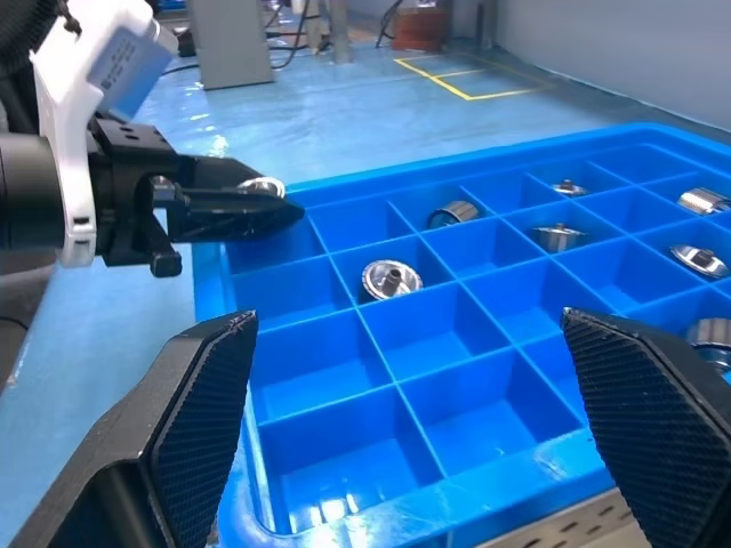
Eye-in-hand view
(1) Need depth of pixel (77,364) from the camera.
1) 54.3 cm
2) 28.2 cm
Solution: 2
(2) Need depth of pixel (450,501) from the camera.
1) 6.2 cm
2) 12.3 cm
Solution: 2
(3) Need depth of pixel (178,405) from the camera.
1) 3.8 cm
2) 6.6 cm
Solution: 2
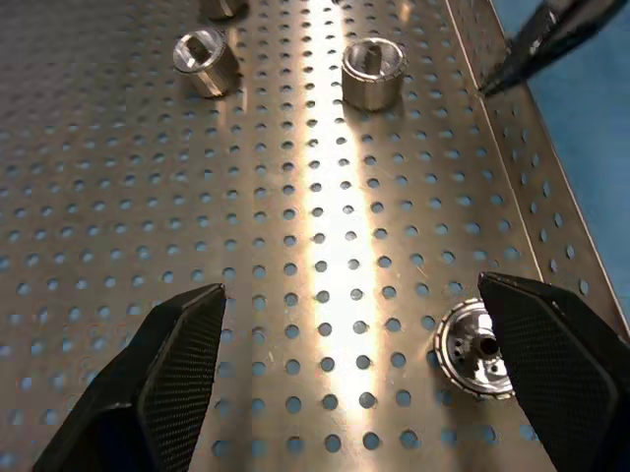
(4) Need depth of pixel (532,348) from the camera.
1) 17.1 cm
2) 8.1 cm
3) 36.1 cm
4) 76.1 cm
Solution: 2
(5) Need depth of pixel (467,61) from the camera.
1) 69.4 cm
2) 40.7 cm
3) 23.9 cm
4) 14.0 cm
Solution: 3
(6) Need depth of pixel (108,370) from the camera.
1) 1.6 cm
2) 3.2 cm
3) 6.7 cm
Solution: 3
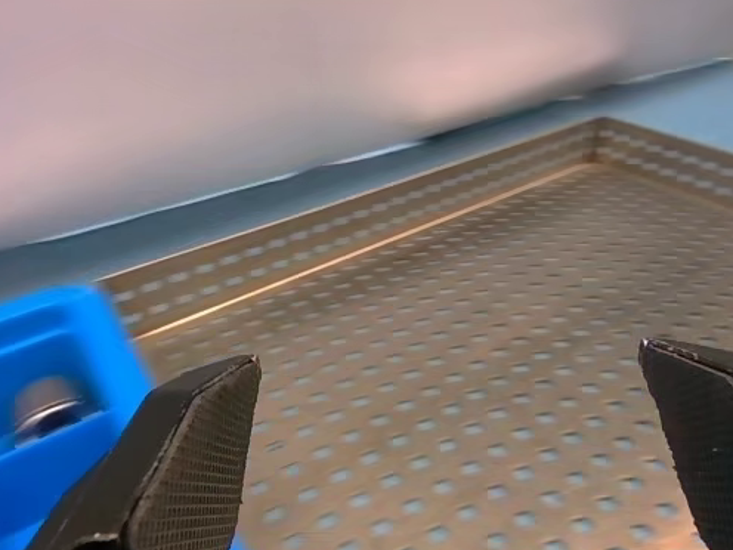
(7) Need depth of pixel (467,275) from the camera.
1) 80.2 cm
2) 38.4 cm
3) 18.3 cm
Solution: 2
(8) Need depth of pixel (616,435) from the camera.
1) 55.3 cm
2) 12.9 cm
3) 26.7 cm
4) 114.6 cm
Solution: 3
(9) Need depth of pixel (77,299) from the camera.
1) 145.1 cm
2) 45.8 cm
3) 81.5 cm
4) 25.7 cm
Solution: 4
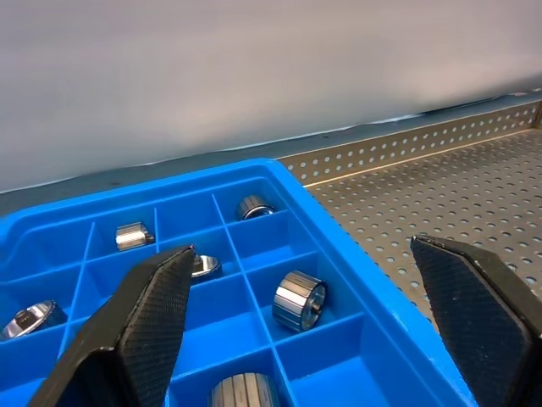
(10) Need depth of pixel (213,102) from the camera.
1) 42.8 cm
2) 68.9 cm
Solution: 1
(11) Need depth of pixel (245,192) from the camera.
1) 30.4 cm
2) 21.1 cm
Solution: 1
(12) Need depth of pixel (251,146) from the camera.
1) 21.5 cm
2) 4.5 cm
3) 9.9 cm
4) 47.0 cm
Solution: 4
